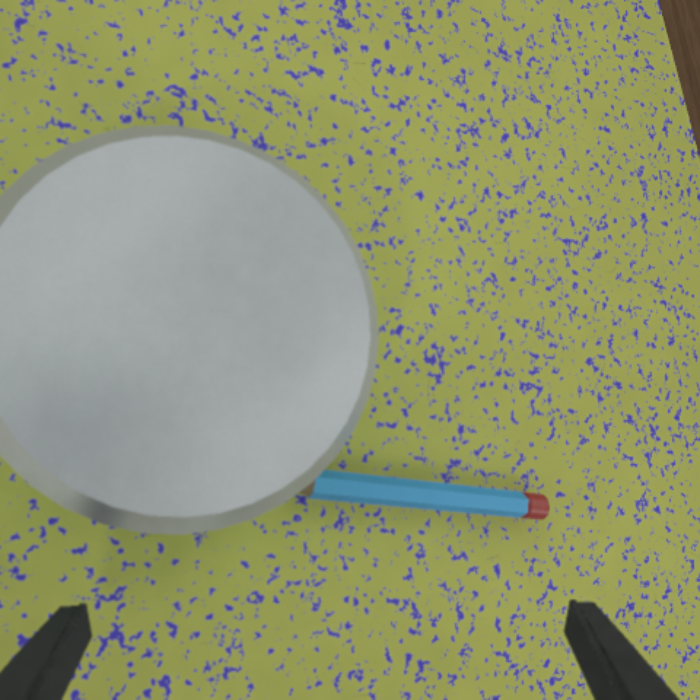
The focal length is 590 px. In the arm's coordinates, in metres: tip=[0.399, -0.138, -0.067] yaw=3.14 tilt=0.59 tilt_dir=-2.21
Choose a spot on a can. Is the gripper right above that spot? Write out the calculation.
Can: at (165, 330)
Going straight down, the gripper lands at: (288, 579)
Error right in the image ≈ -0.037 m
Error up in the image ≈ 0.060 m
Image right, in the arm's axes = (cos(yaw), sin(yaw)) = (cos(3.14), sin(3.14)) = (-1.000, 0.002)
Image up, in the arm's axes = (-sin(yaw), cos(yaw)) = (-0.002, -1.000)
Move = error right * image right + error up * image up = -0.037 * (-1.000, 0.002) + 0.060 * (-0.002, -1.000) = (0.037, -0.060) m
Target = tip + move = (0.399, -0.138) + (0.037, -0.060) = (0.436, -0.198) m
Distance to move = sqrt(0.037^2 + (-0.060)^2) = 0.070 m
Lined up (within 0.02 m)? 0.070 >= 0.02, so no
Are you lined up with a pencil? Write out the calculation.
Pencil: at (425, 495)
Going straight down, the gripper lands at: (288, 579)
Error right in the image ≈ 0.038 m
Error up in the image ≈ 0.020 m
Image right, in the arm's axes = (cos(yaw), sin(yaw)) = (cos(3.14), sin(3.14)) = (-1.000, 0.002)
Image up, in the arm's axes = (-sin(yaw), cos(yaw)) = (-0.002, -1.000)
Move = error right * image right + error up * image up = 0.038 * (-1.000, 0.002) + 0.020 * (-0.002, -1.000) = (-0.038, -0.020) m
Target = tip + move = (0.399, -0.138) + (-0.038, -0.020) = (0.361, -0.158) m
Distance to move = sqrt((-0.038)^2 + (-0.020)^2) = 0.043 m
Lined up (within 0.02 m)? 0.043 >= 0.02, so no
